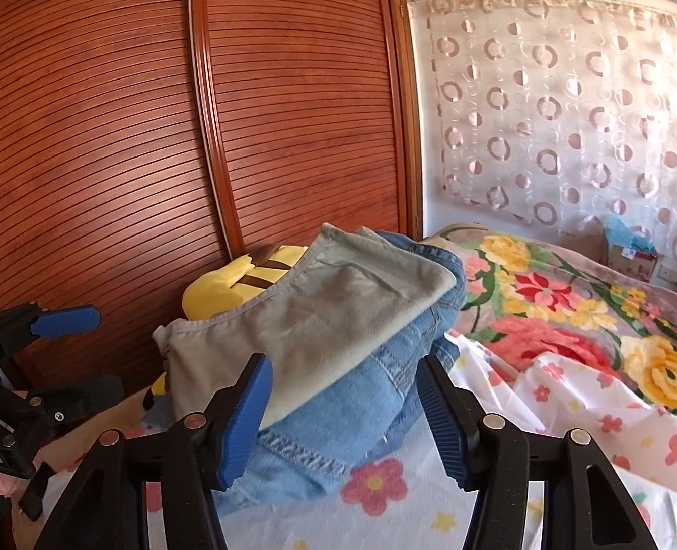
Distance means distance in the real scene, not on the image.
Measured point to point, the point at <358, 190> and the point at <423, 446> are 93.0 centimeters apart.
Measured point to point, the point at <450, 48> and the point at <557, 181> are 105.9 centimeters apart.
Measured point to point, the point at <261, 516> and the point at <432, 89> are 223.6 centimeters apart.
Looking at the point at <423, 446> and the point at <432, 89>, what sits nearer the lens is the point at <423, 446>.
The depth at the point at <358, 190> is 105.3 centimeters.
